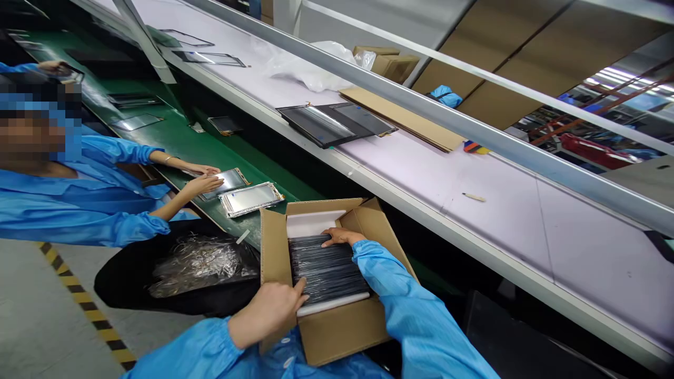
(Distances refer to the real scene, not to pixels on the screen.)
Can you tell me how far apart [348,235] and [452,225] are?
276 millimetres

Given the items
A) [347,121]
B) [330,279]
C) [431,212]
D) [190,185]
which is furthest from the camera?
[190,185]

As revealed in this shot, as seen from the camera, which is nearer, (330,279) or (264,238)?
(264,238)

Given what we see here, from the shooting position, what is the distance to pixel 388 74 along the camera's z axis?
1.056 metres

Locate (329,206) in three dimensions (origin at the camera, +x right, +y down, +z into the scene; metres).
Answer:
(-0.001, 0.088, 0.546)

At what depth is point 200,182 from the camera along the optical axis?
2.142 feet

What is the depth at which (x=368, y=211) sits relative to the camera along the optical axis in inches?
22.00

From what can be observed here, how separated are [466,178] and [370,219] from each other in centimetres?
35.0

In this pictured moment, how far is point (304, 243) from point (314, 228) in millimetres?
188

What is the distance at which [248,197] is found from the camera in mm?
974

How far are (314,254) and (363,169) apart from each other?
0.412 meters

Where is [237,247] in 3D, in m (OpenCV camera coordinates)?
(-0.498, 0.437, 0.885)

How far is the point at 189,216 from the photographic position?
87.1 cm

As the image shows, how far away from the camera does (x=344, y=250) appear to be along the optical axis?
0.584 meters

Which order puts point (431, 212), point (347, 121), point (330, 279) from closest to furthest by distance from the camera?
point (431, 212), point (347, 121), point (330, 279)

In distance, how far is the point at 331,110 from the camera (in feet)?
1.579

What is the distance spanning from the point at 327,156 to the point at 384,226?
0.322 m

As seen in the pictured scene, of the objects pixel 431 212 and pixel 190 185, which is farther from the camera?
pixel 190 185

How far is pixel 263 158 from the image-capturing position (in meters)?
0.961

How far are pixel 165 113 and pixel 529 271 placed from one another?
5.687 feet

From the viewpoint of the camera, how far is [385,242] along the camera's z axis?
0.470m

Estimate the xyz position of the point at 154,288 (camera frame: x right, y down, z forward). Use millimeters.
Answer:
(-861, 666, 799)

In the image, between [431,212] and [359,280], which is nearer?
[431,212]
